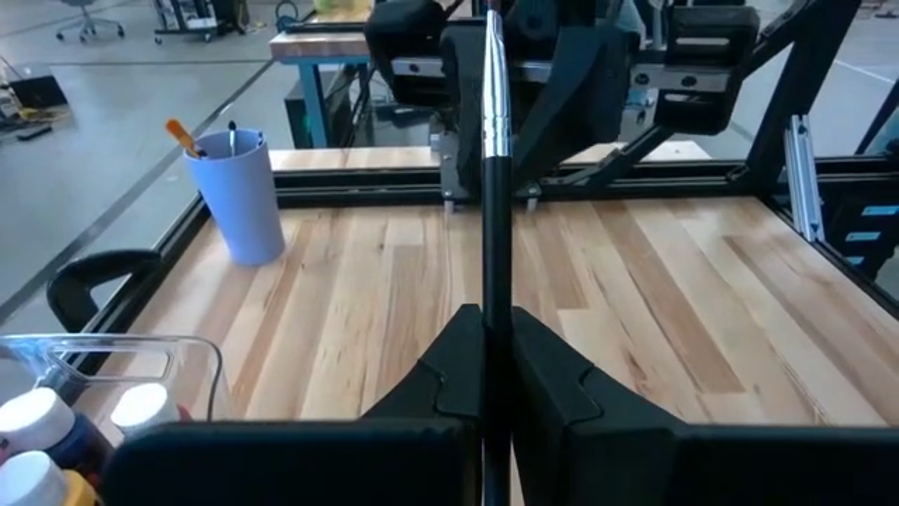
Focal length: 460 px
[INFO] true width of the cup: 67 mm
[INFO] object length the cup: 143 mm
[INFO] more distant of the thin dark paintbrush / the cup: the cup
